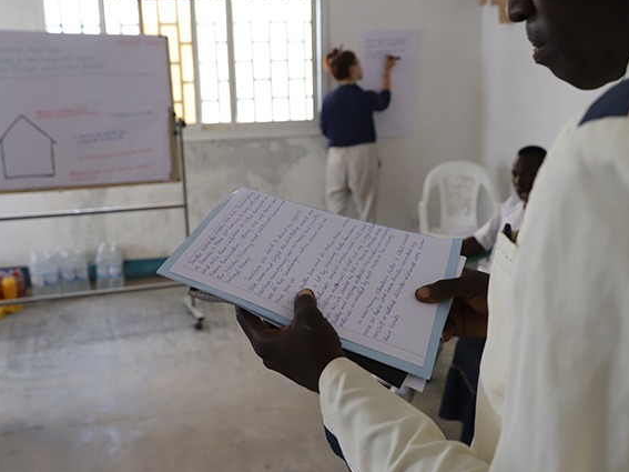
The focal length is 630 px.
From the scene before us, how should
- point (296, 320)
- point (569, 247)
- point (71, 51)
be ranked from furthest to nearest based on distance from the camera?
point (71, 51) > point (296, 320) > point (569, 247)

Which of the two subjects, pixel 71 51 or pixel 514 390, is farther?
pixel 71 51

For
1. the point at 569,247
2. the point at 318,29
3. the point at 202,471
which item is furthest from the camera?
the point at 318,29

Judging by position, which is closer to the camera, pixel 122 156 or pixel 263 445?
pixel 263 445

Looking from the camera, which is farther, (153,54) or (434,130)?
(434,130)

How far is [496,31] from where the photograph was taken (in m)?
4.25

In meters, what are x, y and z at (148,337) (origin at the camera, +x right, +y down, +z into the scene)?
(-0.90, 0.55, 3.46)

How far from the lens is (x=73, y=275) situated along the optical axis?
13.9 feet

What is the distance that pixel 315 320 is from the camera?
66 centimetres

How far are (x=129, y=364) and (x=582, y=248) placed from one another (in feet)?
9.94

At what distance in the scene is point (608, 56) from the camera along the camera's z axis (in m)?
0.45

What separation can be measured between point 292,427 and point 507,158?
8.47ft

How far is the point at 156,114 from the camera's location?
338 cm

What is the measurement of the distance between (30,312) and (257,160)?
1.75 m

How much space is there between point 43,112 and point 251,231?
2.76m

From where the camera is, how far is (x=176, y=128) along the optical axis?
3755 millimetres

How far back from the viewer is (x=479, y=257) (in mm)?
2752

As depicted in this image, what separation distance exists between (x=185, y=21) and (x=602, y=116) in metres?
4.26

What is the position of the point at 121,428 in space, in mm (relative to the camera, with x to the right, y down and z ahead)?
(-769, 767, 2541)

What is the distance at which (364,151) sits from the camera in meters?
4.26

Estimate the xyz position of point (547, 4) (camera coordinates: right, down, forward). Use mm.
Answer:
(168, -167, 447)

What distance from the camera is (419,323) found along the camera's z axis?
0.74m

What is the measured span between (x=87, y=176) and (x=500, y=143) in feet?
8.86
